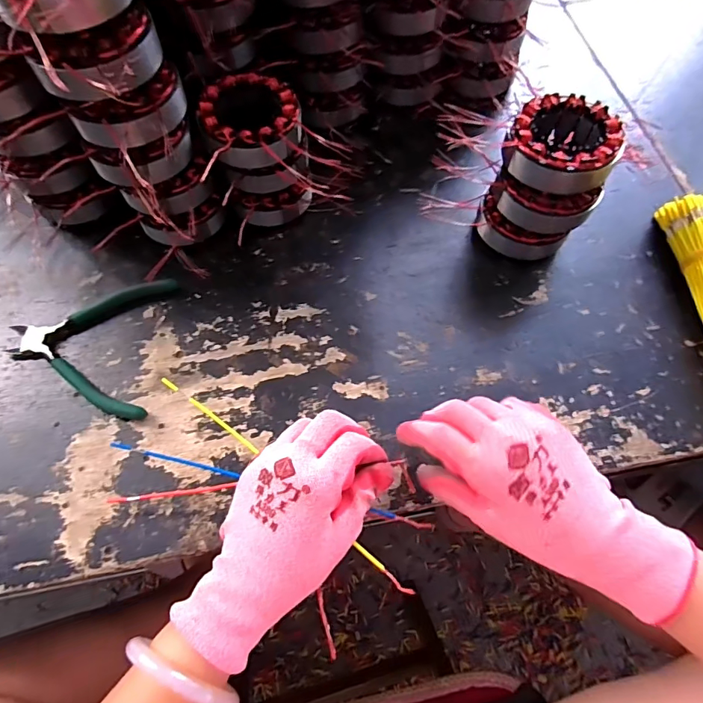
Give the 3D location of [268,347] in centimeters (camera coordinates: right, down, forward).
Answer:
(-7.6, -0.4, 40.3)

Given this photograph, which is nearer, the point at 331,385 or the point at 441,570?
the point at 331,385

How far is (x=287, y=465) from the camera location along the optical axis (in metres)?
0.267

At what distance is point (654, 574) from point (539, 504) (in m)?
0.066

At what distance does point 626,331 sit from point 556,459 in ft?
0.706

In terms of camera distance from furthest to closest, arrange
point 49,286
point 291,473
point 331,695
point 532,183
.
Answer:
point 331,695
point 49,286
point 532,183
point 291,473

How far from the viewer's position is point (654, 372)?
0.403 m

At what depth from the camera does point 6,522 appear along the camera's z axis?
0.327 m

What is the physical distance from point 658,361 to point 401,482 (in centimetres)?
25.7

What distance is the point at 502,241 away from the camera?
0.433 metres

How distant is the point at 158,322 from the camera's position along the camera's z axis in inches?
16.14

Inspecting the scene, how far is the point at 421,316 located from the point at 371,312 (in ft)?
0.153

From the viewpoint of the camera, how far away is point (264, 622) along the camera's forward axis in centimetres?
24.3

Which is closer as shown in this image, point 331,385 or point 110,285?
point 331,385

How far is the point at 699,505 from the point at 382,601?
595 millimetres

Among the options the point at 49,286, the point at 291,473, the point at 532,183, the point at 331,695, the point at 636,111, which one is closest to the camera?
the point at 291,473

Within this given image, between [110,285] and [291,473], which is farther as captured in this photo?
[110,285]

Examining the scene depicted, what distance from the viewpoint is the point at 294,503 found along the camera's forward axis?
254 mm

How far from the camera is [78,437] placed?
0.358m

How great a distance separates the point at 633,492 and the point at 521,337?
64.2 cm

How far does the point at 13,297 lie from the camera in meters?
0.410

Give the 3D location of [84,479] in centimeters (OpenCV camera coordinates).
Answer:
(-21.1, 10.0, 34.3)

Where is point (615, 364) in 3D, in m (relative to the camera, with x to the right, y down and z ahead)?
(0.232, 0.011, 0.406)
